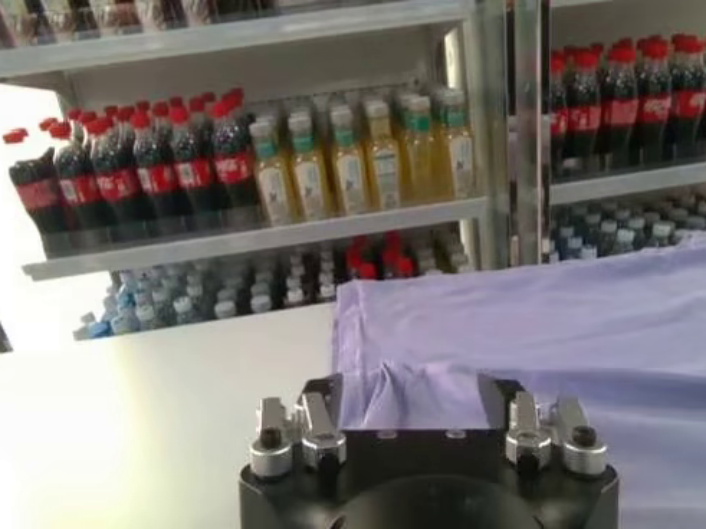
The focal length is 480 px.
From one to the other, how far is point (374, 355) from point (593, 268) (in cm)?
21.7

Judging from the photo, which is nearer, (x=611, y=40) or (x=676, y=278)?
(x=676, y=278)

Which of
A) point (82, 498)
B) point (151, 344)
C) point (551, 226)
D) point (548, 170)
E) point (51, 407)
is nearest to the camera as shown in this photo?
point (82, 498)

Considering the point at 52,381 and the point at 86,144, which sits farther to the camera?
the point at 86,144

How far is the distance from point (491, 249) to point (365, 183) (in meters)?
0.28

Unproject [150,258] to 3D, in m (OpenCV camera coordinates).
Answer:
(-0.384, -0.012, 0.928)

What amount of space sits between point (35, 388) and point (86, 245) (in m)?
0.65

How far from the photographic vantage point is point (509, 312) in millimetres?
368

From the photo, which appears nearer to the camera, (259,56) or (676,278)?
(676,278)

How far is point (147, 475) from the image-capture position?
0.27 metres

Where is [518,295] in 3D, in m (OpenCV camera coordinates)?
(0.138, 0.026, 0.388)

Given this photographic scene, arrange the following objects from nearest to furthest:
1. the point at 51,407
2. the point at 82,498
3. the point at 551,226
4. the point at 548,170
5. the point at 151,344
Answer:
the point at 82,498
the point at 51,407
the point at 151,344
the point at 548,170
the point at 551,226

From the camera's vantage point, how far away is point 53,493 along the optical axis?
0.26 metres

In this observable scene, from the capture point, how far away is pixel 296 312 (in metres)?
0.41

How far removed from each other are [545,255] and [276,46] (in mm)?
776

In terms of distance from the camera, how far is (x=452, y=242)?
1106 mm

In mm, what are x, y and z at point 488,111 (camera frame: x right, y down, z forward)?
(250, -282, 864)

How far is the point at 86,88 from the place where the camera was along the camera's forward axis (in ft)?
3.84

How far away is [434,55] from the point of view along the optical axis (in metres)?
1.16

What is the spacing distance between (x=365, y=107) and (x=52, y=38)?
1.797 ft

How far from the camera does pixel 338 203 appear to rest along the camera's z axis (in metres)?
0.94

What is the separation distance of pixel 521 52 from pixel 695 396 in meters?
0.63

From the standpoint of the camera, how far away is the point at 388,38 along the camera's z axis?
114.0 centimetres
